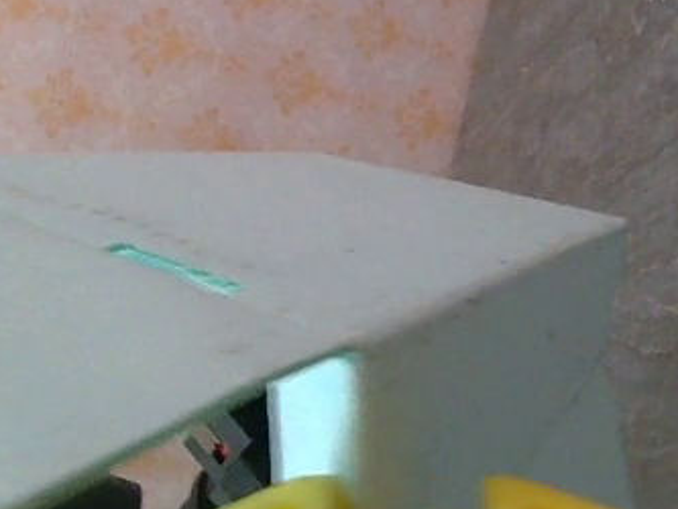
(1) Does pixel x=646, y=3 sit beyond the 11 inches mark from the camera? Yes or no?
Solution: Yes
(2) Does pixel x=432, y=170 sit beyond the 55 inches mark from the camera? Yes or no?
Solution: No
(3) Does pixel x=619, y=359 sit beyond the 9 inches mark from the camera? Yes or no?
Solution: Yes
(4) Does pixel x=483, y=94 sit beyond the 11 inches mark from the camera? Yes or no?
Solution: Yes
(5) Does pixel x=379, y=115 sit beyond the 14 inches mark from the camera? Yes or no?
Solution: Yes
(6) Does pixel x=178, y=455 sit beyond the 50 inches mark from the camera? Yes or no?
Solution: No
